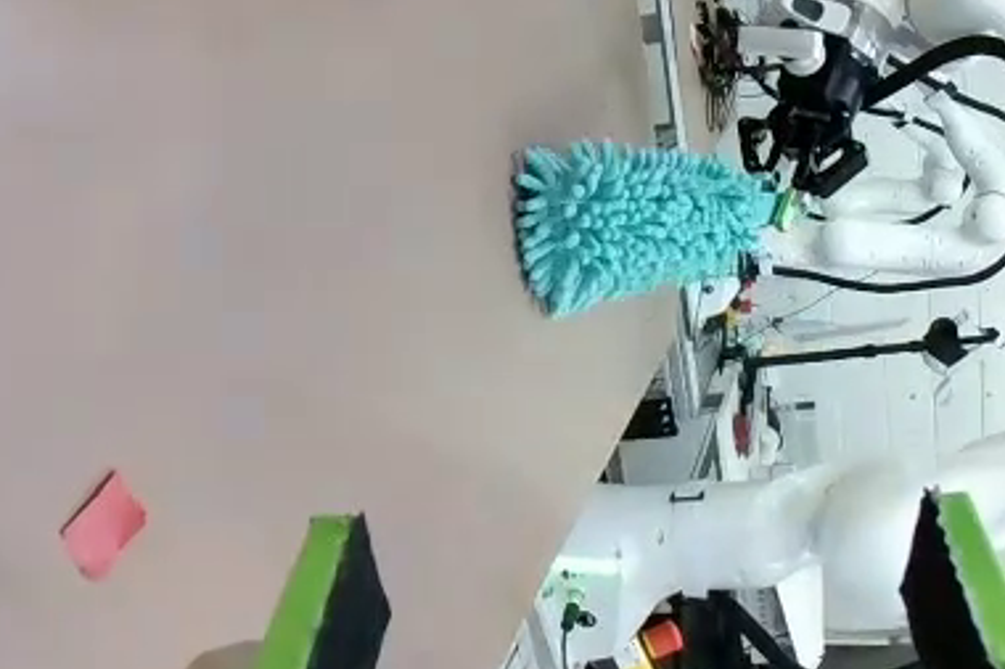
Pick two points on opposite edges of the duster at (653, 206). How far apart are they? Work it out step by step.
Actual span ≈ 10.3 cm
Opposite edges: (644, 145), (666, 286)
Apparent span = √((666 − 644)² + (286 − 145)²) = 143 px
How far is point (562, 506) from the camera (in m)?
0.596
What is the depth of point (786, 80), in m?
0.860
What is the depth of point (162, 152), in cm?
25.6
